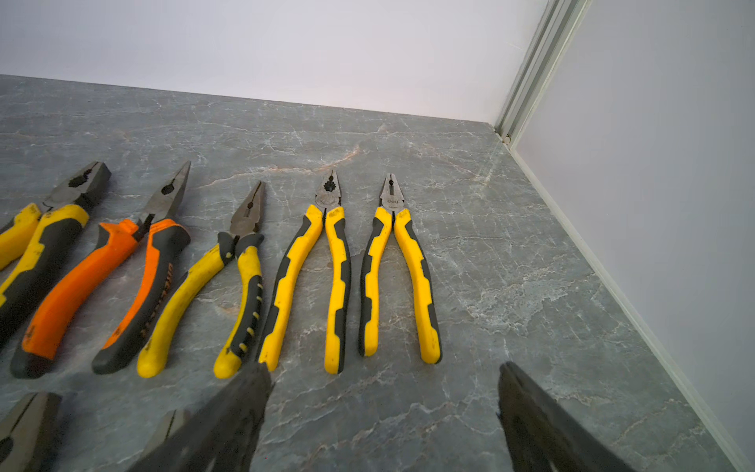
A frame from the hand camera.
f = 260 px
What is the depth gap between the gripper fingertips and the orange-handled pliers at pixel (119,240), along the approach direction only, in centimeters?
9.8 centimeters
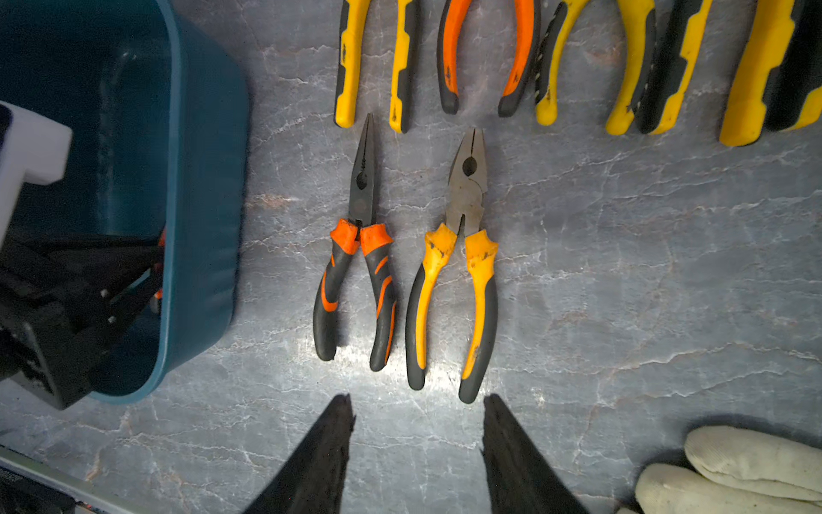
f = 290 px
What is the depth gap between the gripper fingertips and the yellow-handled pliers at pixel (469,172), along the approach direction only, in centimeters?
11.9 centimeters
